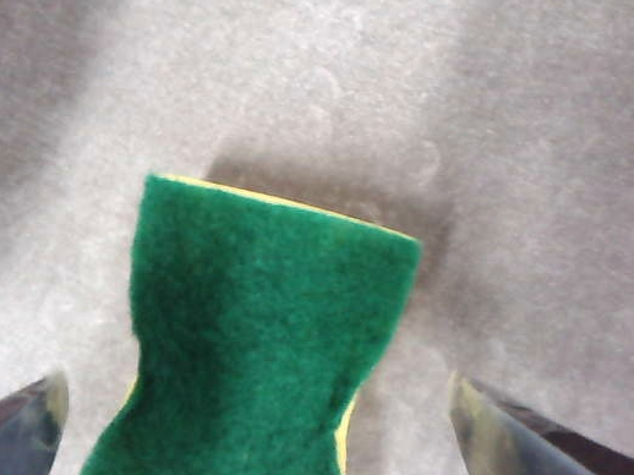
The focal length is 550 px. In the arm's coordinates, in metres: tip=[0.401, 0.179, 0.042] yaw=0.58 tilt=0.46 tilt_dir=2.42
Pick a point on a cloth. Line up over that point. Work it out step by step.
Cloth: pixel (241, 394)
Spot straight below the gripper: (261, 387)
Offset right in the image ~ -0.004 m
Offset up in the image ~ -0.001 m
Image right, in the arm's axes = (cos(yaw), sin(yaw)) = (cos(0.58), sin(0.58)) = (0.836, 0.548)
Image up, in the arm's axes = (-sin(yaw), cos(yaw)) = (-0.548, 0.836)
Move = offset right * image right + offset up * image up = -0.004 * (0.836, 0.548) + (-0.001) * (-0.548, 0.836) = (-0.003, -0.003) m
Target = tip + move = (0.401, 0.179) + (-0.003, -0.003) = (0.398, 0.176) m
Distance to move = sqrt((-0.003)**2 + (-0.003)**2) = 0.004 m
Lined up before moving (within 0.02 m)? 0.004 < 0.02, so yes
